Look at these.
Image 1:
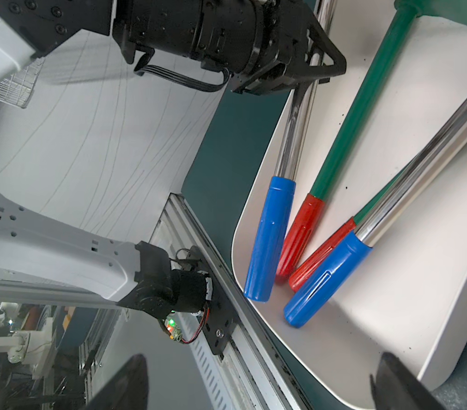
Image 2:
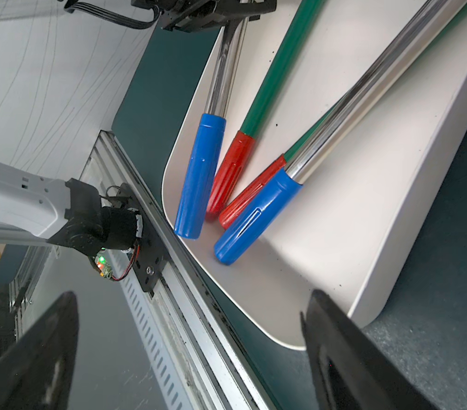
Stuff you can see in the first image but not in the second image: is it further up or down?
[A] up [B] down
A
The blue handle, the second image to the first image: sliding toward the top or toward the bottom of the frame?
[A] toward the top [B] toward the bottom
B
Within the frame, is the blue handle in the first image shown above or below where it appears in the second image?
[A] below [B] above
A
